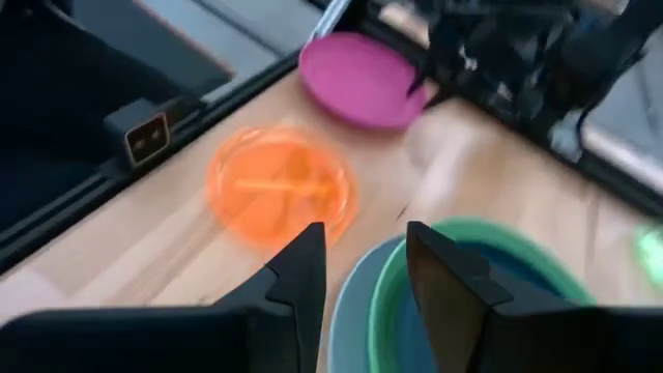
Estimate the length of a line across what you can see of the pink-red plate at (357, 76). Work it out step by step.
Physical span ≈ 18.9 cm
Edge pixels: (304, 49), (420, 114)
Span in the image = √((420 - 304)² + (114 - 49)²) = 133 px
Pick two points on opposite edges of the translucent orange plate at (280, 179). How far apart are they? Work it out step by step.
Physical span ≈ 15.8 cm
Edge pixels: (207, 190), (354, 184)
Span in the image = √((354 - 207)² + (190 - 184)²) = 147 px
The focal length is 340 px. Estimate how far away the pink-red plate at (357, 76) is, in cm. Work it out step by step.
Depth = focal length × physical span / span in the image = 340 × 18.9 / 133 = 48.3 cm
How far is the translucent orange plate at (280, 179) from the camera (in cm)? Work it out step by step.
Depth = focal length × physical span / span in the image = 340 × 15.8 / 147 = 36.5 cm
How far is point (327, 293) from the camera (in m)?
0.305
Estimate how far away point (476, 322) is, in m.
0.063
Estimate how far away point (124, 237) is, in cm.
27.6
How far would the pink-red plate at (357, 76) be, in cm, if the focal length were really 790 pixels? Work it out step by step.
Depth = focal length × physical span / span in the image = 790 × 18.9 / 133 = 112.3 cm
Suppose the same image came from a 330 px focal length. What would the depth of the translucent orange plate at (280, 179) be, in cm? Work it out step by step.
Depth = focal length × physical span / span in the image = 330 × 15.8 / 147 = 35.5 cm
